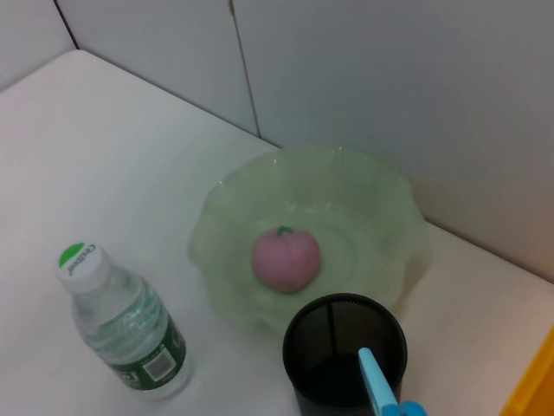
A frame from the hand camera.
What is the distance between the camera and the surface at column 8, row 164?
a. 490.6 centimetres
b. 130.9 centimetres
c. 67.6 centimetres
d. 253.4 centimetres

c.

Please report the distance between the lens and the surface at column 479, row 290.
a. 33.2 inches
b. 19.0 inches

b.

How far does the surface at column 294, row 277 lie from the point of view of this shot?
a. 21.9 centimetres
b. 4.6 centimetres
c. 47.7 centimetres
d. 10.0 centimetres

c.

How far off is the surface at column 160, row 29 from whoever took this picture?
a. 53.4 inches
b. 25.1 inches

b.

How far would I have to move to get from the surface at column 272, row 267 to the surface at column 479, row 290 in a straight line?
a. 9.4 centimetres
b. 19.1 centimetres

b.

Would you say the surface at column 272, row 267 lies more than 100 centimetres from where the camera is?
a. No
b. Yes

a.

